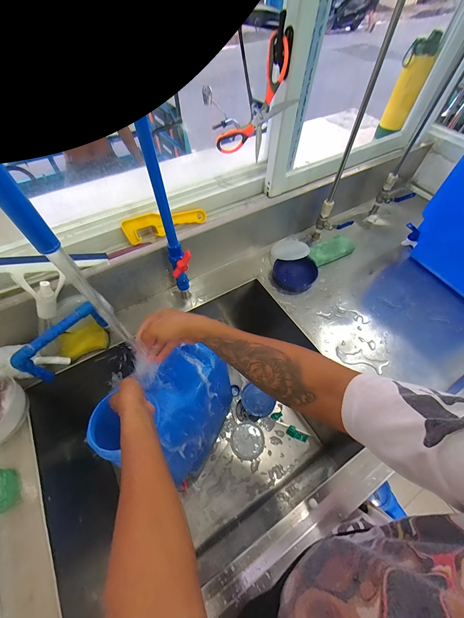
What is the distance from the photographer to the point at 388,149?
93.9 cm

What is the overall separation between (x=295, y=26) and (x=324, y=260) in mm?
491

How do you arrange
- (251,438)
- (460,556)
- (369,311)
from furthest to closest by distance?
(251,438)
(369,311)
(460,556)

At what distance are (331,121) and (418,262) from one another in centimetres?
70.2

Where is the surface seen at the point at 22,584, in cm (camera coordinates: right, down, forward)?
(-31.3, 41.3, 38.1)

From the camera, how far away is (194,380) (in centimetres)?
55.1

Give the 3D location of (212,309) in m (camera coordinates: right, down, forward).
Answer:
(-0.079, 0.004, 1.037)

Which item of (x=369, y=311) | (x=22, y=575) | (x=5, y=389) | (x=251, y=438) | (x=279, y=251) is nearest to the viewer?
(x=22, y=575)

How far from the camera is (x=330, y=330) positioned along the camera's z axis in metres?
0.635

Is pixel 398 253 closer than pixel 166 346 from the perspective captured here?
No

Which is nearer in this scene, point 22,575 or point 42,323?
point 22,575

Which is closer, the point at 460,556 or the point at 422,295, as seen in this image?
the point at 460,556

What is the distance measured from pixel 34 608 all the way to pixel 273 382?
479mm

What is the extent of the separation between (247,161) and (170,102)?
1.461 metres

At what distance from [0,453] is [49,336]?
0.234m

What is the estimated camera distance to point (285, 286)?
71.1cm

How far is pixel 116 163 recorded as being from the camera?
1.768 feet

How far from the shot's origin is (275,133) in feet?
1.987

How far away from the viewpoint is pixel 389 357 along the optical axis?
59.6 centimetres

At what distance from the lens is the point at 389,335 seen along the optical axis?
63.0 cm

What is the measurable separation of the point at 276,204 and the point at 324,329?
38.3 cm

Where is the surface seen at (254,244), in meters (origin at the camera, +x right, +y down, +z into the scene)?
(0.073, -0.213, 0.833)

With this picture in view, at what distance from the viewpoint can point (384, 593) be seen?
20.3 centimetres
